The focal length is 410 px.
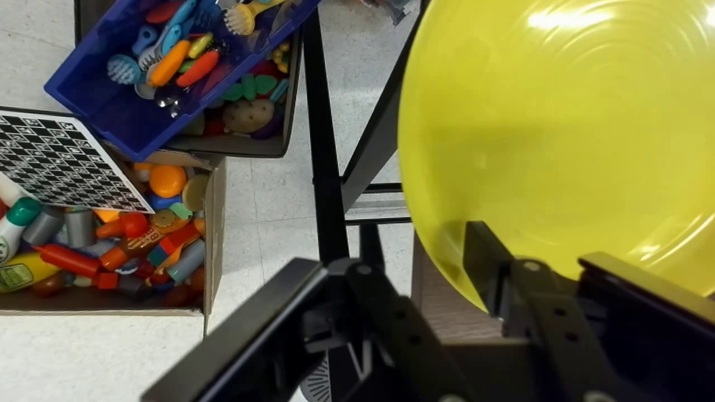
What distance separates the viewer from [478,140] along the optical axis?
0.525 ft

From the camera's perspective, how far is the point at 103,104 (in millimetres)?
517

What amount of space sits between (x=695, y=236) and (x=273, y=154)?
0.498 m

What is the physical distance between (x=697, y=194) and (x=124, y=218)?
30.12 inches

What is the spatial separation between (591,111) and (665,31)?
3.7 centimetres

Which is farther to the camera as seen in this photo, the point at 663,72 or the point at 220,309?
the point at 220,309

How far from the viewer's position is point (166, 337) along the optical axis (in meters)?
0.910

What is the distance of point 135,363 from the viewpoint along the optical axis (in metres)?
0.914

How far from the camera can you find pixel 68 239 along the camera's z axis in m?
0.713

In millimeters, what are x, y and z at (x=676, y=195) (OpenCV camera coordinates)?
(141, -3, 181)

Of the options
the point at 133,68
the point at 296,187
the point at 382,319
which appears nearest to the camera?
the point at 382,319

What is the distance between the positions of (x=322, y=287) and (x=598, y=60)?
0.136m

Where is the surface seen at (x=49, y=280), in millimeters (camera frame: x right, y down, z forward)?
(-544, 138, 724)

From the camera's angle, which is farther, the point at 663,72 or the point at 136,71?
the point at 136,71

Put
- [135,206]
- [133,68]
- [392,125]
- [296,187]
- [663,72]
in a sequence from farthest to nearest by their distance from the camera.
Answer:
1. [296,187]
2. [135,206]
3. [133,68]
4. [392,125]
5. [663,72]

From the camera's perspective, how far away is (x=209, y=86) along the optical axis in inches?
20.63

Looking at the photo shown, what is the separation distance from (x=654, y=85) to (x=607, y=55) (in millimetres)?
26

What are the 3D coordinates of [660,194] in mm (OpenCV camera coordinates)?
(134, -3, 182)

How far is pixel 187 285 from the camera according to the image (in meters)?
0.774

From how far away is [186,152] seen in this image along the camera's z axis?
0.556 meters

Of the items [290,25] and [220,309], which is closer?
[290,25]

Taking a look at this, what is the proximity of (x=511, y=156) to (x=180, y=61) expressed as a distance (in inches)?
19.56

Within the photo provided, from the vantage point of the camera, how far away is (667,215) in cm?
18.4
